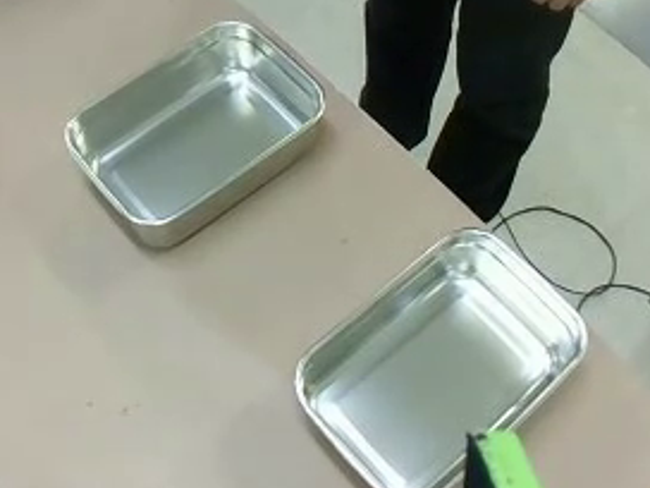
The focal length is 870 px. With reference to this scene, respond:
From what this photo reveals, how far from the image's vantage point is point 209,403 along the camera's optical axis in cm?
59.8

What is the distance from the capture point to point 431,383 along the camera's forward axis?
0.612 m

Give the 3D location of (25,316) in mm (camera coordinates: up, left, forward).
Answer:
(-56, 224, 620)

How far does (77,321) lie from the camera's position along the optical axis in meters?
0.621

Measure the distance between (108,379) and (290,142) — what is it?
22.2 cm

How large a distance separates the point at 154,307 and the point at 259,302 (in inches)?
3.07

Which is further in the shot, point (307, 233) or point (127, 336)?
point (307, 233)

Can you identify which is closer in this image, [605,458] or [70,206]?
[605,458]

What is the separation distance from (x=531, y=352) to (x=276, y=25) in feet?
4.793

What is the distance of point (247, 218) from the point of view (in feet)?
2.191

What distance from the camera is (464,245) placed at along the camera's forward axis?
61.0 cm

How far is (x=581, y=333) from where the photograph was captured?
1.888ft

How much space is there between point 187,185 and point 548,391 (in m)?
0.318

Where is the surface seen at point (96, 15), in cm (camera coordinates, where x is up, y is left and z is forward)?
(21.3, 20.9, 76.5)

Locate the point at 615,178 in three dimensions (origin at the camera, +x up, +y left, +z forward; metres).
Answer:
(0.134, -0.618, 1.762)

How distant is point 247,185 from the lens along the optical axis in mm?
657

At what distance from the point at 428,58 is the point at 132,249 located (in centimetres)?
81.0

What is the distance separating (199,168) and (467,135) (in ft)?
2.445

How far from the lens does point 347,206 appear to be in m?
0.677

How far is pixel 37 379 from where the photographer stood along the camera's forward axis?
1.962 feet
